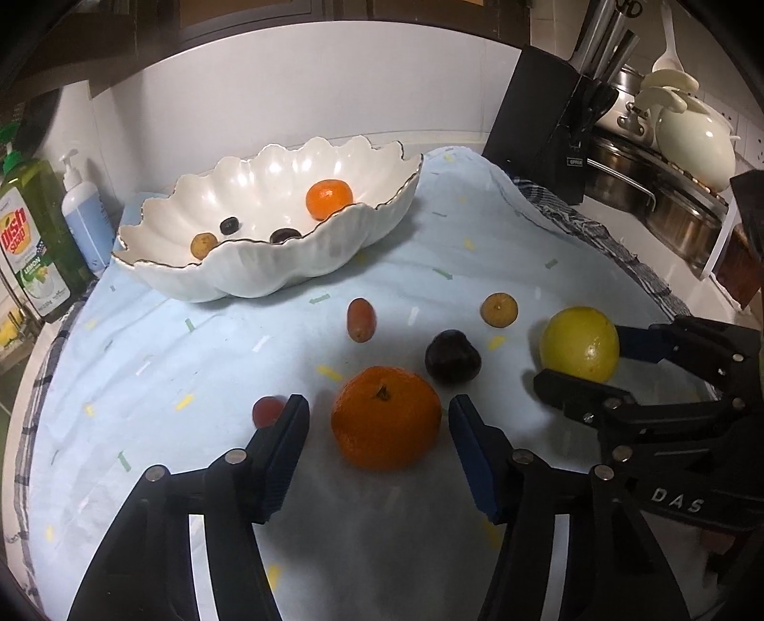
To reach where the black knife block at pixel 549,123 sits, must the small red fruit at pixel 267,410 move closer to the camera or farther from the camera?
Farther
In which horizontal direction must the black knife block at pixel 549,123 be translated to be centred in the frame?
Left
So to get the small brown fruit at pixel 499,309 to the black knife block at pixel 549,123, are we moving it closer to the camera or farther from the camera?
Farther
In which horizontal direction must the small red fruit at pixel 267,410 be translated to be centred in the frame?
Right
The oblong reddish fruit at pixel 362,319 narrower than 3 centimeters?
Yes
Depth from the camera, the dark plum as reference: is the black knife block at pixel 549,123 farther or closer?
Farther
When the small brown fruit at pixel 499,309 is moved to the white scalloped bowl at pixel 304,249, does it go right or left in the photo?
Left
